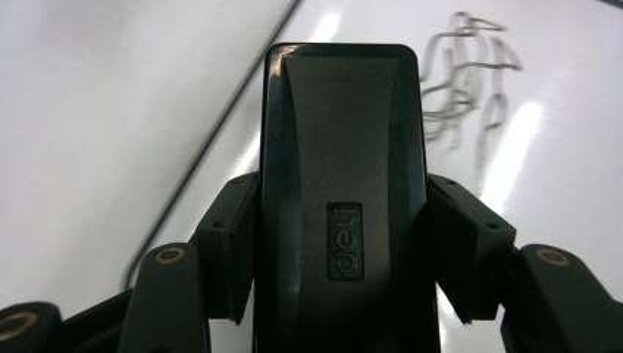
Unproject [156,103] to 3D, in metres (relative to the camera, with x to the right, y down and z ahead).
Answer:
(-0.066, -0.031, 0.136)

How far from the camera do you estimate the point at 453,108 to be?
0.13m

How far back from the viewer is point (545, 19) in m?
0.13

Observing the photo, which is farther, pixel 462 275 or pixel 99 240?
pixel 99 240

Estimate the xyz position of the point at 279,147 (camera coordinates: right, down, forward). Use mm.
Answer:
(-8, -7, 82)

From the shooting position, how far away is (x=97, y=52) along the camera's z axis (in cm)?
14.3

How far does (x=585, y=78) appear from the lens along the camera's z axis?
12.7cm

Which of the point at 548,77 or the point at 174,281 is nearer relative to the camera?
the point at 174,281

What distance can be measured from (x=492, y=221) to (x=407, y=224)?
1.9 centimetres

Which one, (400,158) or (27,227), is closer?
(400,158)

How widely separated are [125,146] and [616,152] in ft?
0.63

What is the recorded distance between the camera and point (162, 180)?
0.13m

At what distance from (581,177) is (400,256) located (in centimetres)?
9.2

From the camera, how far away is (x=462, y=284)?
68 millimetres

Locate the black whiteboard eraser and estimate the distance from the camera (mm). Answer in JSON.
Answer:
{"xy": [343, 191], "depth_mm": 80}

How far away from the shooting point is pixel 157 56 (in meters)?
0.14

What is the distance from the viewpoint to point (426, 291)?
75mm

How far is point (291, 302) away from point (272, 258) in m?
0.01
